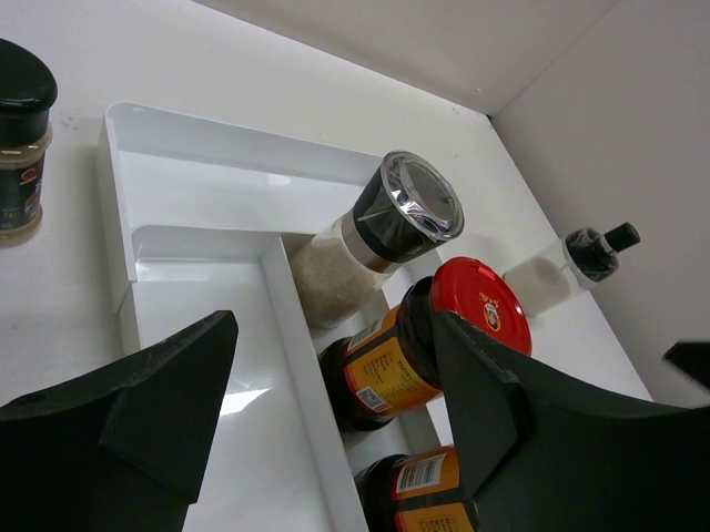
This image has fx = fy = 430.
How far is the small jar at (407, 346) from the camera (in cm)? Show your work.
Physical size ~ 12.5 cm
Opposite edges: (326, 387), (512, 296)
Size in pixels = sqrt((512 - 326)**2 + (387 - 296)**2) = 207 px
Distance from the camera = focal length * physical size / size in pixels = 430 * 12.5 / 207 = 26.0 cm
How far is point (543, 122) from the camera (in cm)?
77.6
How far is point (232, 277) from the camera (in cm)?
30.6
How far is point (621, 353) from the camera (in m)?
0.62
